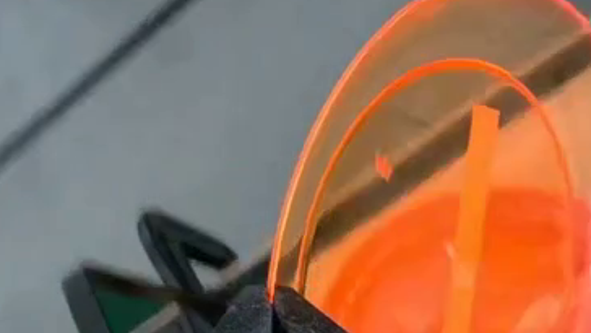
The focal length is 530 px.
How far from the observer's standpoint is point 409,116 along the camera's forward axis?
139mm

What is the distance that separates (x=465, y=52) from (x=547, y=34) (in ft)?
0.089

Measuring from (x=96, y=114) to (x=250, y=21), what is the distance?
537 millimetres

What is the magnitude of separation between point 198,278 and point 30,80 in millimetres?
1657

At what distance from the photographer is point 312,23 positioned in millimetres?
1397

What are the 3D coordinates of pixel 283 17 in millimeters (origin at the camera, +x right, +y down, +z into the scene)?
(-38, -389, 1439)

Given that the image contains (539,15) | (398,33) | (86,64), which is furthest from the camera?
(86,64)

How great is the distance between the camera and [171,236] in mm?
317

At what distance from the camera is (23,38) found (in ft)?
5.832

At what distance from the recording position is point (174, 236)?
0.319 m

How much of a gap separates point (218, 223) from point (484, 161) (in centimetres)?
117.2

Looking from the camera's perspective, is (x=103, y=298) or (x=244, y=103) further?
(x=244, y=103)

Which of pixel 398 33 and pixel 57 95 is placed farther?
pixel 57 95

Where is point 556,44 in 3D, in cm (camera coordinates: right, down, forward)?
(7.0, -3.2, 15.6)

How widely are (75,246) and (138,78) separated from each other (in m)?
0.524

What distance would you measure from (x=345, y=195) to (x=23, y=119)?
178.0cm

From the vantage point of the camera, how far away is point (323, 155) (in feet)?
0.408

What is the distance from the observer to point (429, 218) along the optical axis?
0.497ft

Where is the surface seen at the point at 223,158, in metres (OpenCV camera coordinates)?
(-0.190, -0.019, 1.358)

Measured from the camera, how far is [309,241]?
125mm

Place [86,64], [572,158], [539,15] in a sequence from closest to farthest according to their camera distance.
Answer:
[539,15] → [572,158] → [86,64]

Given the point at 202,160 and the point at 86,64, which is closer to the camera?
the point at 202,160

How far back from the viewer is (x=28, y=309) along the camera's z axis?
141.6cm
